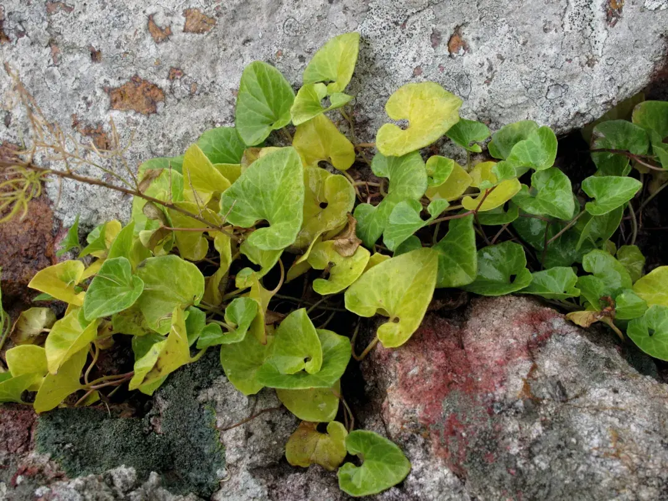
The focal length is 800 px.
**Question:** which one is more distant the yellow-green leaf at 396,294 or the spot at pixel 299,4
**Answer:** The spot at pixel 299,4 is farther.

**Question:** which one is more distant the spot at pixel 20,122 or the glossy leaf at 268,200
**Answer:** The spot at pixel 20,122 is farther.

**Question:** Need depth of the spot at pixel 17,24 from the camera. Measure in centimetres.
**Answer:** Close to 42.6 cm.

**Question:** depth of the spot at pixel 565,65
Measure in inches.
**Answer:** It's roughly 14.7 in from the lens.

